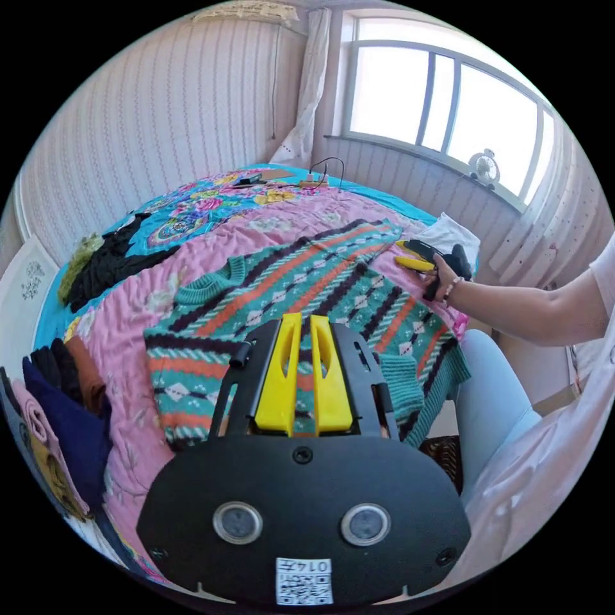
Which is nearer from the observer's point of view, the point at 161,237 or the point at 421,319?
the point at 421,319

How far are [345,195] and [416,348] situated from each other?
3.274 ft

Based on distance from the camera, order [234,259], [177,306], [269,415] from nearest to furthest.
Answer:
[269,415] < [177,306] < [234,259]

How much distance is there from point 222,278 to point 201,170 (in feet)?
5.822

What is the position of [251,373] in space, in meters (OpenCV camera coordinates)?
(-0.027, 0.027, 0.078)

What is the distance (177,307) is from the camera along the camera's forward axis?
15.64 inches

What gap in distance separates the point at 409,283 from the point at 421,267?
76 millimetres

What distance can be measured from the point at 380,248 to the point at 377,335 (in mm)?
351

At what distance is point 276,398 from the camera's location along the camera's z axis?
2.72 inches

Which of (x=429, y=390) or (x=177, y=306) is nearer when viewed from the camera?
(x=429, y=390)

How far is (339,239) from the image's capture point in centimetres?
58.9

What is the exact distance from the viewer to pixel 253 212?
767 mm

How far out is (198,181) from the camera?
1251mm

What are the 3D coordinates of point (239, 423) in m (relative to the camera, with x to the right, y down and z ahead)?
(-0.026, 0.041, 0.058)

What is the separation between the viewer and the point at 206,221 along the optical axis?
2.381ft

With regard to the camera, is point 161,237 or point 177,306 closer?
point 177,306

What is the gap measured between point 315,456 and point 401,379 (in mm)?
338

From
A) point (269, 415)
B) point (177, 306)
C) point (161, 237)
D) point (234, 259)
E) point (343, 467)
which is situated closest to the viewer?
point (343, 467)

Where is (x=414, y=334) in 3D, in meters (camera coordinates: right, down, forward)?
(0.252, 0.048, 0.392)

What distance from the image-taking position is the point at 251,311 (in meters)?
0.405

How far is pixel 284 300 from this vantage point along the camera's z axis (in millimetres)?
434

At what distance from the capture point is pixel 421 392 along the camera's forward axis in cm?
30.3

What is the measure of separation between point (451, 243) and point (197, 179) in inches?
83.99
